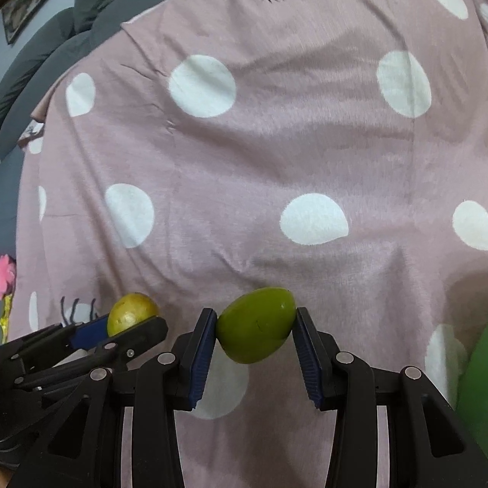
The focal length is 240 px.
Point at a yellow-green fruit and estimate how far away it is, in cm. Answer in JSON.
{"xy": [255, 324], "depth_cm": 10.2}
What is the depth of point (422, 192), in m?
0.207
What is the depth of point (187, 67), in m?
0.168
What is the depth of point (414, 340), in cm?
12.0
